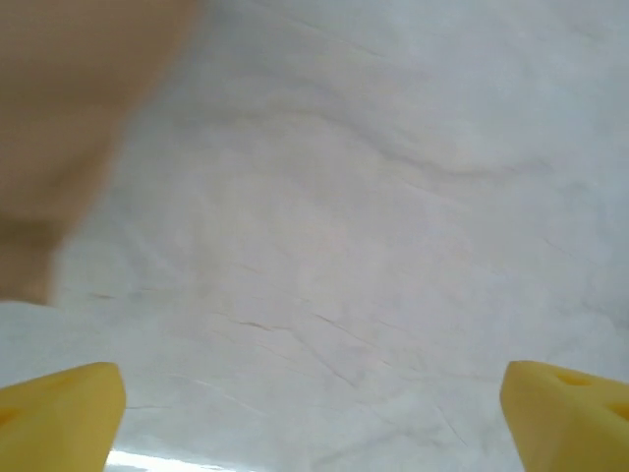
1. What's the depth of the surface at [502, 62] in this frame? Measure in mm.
About 279 millimetres.
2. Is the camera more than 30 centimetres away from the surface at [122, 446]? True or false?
False.
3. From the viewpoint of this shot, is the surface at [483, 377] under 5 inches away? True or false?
False.
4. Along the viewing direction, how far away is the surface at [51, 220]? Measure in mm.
About 153 millimetres.
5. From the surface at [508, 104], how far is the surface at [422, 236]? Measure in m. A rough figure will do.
Around 0.13 metres.
